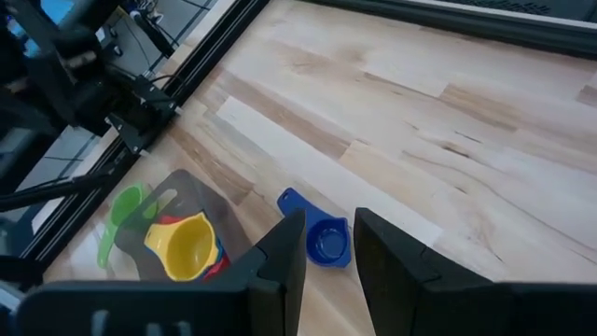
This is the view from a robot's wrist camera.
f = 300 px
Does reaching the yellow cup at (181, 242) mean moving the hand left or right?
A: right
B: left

B

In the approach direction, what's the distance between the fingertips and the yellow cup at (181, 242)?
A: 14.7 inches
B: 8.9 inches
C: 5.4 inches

B

